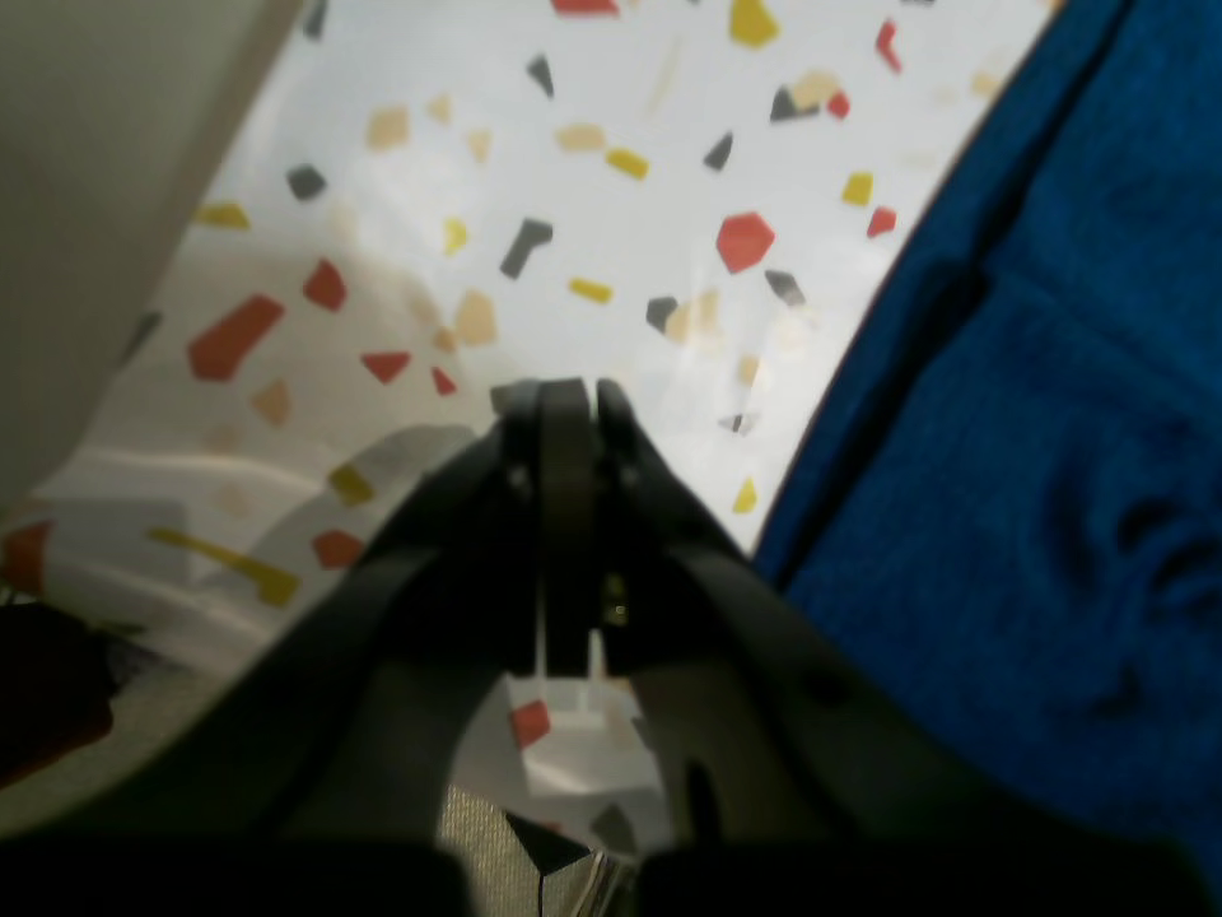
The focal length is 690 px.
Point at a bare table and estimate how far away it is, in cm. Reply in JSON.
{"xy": [560, 167], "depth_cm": 15.5}
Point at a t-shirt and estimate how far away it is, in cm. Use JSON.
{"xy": [1133, 510], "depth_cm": 15.9}
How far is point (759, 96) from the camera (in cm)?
15.9
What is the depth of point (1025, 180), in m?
0.161
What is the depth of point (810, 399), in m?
0.160
